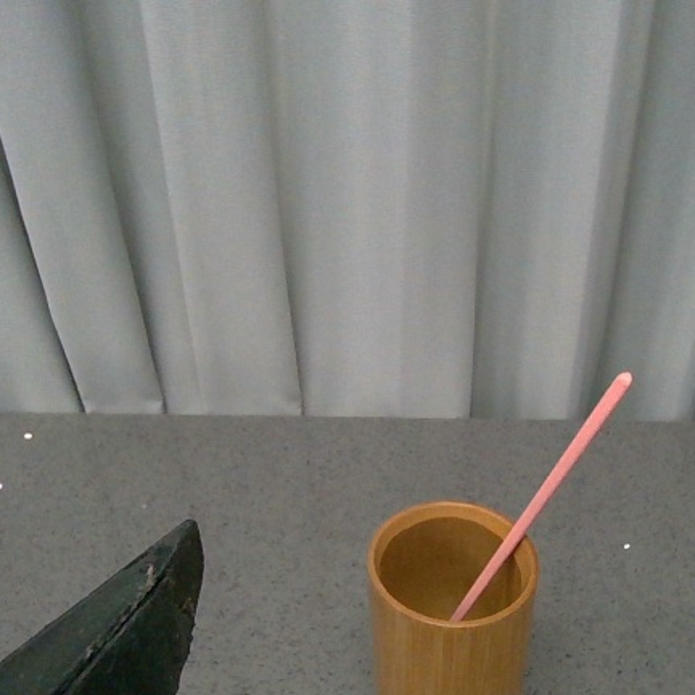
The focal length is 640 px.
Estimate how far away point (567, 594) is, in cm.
45.3
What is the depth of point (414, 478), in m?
0.565
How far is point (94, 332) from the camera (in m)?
0.601
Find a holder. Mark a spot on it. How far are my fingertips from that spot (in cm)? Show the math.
Where the fingertips would meet: at (449, 538), depth: about 10.0 cm
Holder: at (451, 645), depth: about 28.5 cm
Forward = object depth - fingertip depth = 28.5 - 10.0 = 18.5 cm
Right of the fingertips: about 1.5 cm
Down from the fingertips: about 9.0 cm
Total distance = sqrt(forward^2 + right^2 + down^2) = sqrt(18.5^2 + 1.5^2 + 9.0^2) = 20.6 cm
